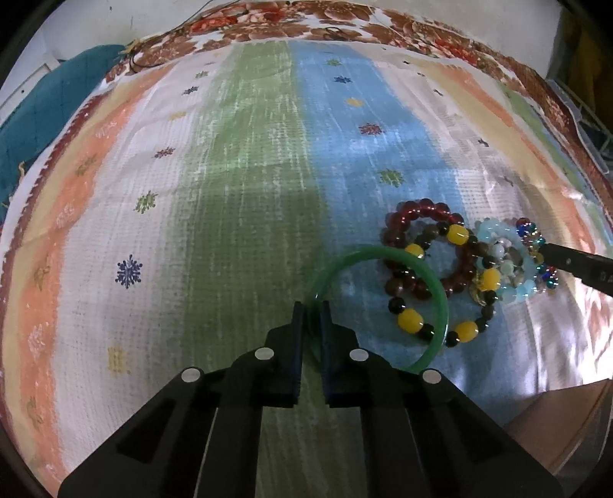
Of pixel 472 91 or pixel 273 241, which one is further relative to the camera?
pixel 472 91

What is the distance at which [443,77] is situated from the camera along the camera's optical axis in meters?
0.289

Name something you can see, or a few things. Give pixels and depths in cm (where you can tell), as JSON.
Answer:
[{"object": "green bangle", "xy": [440, 302]}, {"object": "striped cloth", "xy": [245, 172], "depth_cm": 15.8}]

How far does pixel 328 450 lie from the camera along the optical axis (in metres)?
0.084

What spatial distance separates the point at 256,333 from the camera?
0.365 feet

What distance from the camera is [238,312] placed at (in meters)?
0.116

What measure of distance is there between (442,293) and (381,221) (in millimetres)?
60

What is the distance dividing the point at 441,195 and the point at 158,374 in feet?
0.713

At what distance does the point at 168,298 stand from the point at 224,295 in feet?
0.114

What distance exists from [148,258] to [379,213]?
0.501 feet

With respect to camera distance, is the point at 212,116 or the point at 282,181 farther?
the point at 212,116

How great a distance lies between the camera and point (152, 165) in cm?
16.0

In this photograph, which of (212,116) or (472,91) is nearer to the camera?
(212,116)

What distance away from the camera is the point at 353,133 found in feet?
0.592

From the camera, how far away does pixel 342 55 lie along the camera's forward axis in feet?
0.907

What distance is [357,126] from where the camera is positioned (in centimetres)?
18.5

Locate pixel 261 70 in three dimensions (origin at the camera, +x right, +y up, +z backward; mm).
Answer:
(-64, 240, -237)

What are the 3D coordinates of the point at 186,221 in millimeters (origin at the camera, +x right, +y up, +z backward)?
(-82, 21, -139)
